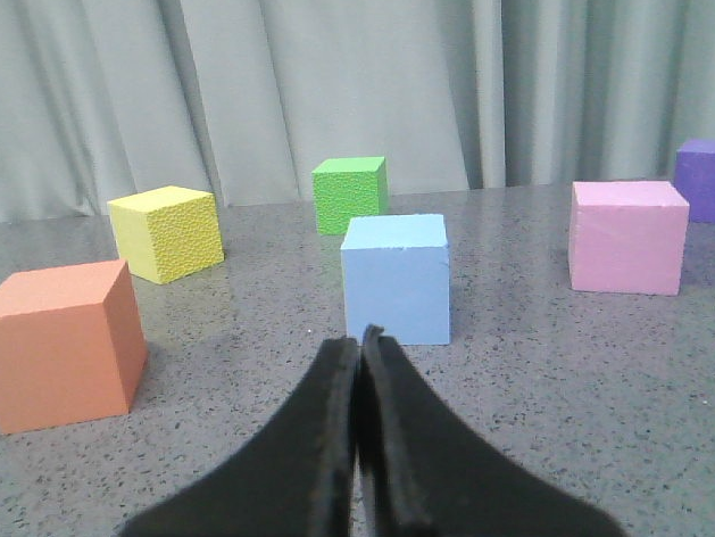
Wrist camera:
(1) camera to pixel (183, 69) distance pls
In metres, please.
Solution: 0.611
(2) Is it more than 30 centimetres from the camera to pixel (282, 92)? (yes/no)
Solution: Yes
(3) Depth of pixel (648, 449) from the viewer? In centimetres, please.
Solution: 23.4
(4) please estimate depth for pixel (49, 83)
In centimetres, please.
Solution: 61.7
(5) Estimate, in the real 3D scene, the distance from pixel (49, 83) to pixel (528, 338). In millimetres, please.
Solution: 584
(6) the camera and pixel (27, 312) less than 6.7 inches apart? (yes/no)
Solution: No
